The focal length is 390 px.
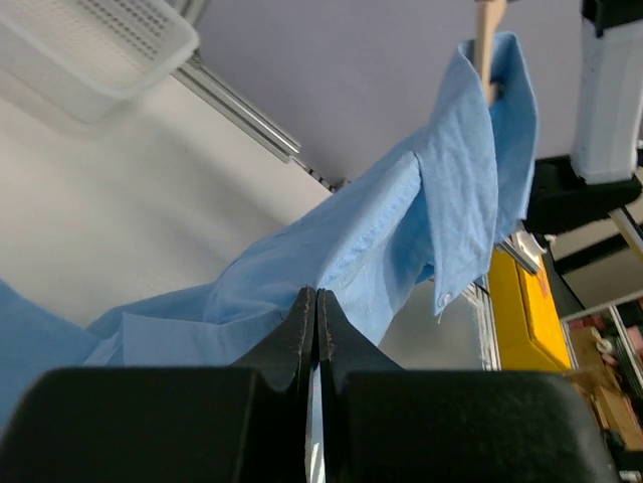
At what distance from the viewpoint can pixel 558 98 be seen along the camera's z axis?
728 millimetres

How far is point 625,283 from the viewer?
3.71m

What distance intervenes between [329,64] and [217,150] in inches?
10.63

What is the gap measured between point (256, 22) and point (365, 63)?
212 millimetres

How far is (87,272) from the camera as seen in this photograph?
1.490 ft

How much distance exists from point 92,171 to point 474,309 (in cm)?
93.6

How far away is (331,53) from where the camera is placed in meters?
0.73

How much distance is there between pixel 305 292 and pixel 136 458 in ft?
0.35

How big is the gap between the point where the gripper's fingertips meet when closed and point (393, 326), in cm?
66.5

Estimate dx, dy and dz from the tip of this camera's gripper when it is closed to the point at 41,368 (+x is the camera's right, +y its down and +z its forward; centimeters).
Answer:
(-27.4, 10.2, 23.0)

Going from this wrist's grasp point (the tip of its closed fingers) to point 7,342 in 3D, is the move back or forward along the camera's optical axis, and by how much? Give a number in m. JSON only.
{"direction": "forward", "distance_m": 0.222}

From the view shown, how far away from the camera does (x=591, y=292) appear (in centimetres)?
393.9

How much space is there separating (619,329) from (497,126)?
3925 mm

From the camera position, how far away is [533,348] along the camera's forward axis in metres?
2.21

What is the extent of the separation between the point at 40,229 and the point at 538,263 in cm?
154.9

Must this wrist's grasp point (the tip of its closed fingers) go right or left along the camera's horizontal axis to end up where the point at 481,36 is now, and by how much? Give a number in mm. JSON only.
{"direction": "right", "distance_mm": 105}

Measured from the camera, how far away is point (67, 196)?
1.581 feet

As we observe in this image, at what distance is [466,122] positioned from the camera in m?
0.22

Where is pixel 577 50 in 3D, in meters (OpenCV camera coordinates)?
(0.436, -0.333, 0.665)

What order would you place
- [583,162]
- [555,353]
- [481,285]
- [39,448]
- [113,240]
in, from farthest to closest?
[555,353] > [481,285] > [113,240] > [583,162] > [39,448]

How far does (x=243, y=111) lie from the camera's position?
75.8 cm

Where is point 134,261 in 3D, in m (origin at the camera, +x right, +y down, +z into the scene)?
(-0.242, 0.020, 0.498)

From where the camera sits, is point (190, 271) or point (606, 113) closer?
point (606, 113)

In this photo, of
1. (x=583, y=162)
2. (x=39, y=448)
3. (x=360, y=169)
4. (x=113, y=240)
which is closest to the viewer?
(x=39, y=448)

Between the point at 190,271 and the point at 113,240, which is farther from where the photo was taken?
the point at 190,271

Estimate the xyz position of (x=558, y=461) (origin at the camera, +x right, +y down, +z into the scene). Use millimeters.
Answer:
(18, 16, 29)

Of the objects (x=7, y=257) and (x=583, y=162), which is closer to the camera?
(x=7, y=257)
